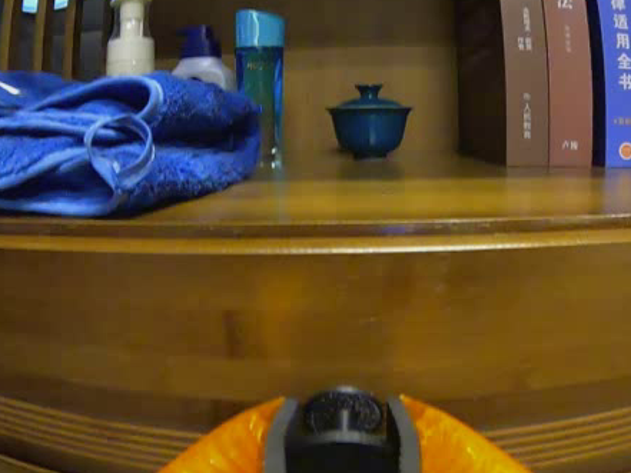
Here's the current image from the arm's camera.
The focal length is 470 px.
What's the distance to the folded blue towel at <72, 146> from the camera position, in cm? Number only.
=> 16.5
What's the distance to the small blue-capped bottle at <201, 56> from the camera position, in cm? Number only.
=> 36.4
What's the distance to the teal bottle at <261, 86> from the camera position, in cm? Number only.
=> 34.8
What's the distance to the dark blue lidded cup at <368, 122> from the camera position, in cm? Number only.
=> 36.2
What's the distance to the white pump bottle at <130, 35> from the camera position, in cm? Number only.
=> 34.3
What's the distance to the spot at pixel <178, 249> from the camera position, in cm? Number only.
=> 14.2
